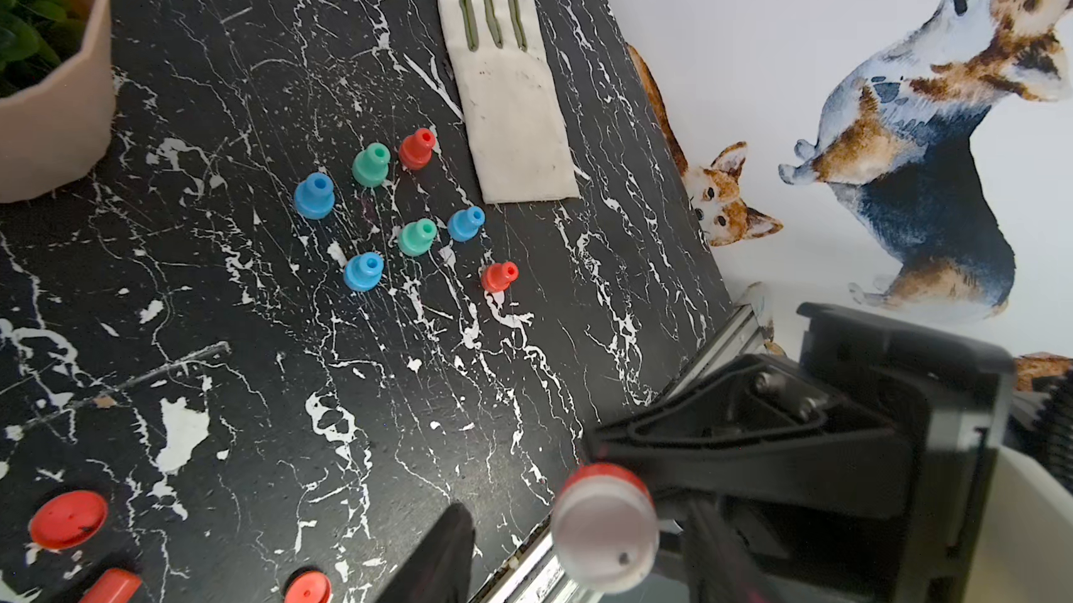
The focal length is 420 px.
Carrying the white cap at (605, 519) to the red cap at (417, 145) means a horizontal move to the left in the frame.
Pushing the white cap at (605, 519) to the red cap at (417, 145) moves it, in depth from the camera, farther
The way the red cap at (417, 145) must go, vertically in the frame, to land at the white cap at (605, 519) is down.
